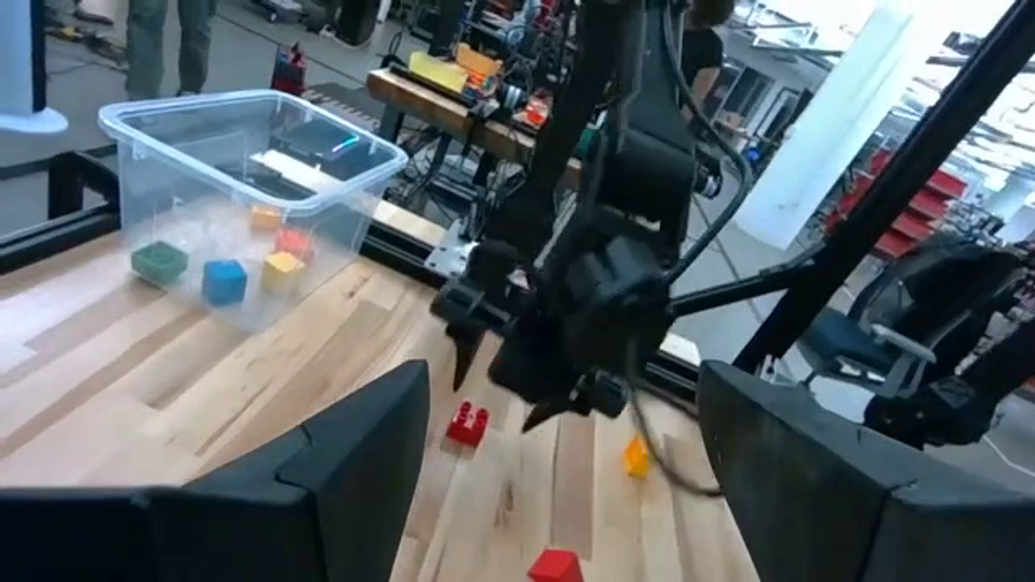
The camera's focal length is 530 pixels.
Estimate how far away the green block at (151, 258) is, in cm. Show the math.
True size ≈ 4.6 cm
Edge pixels: (135, 250), (180, 273)
Size in pixels = √((180 - 135)² + (273 - 250)²) = 51 px
Depth = focal length × true size / size in pixels = 530 × 4.6 / 51 = 47.8 cm
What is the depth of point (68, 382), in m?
0.38
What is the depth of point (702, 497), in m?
0.56
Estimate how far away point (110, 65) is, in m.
2.95
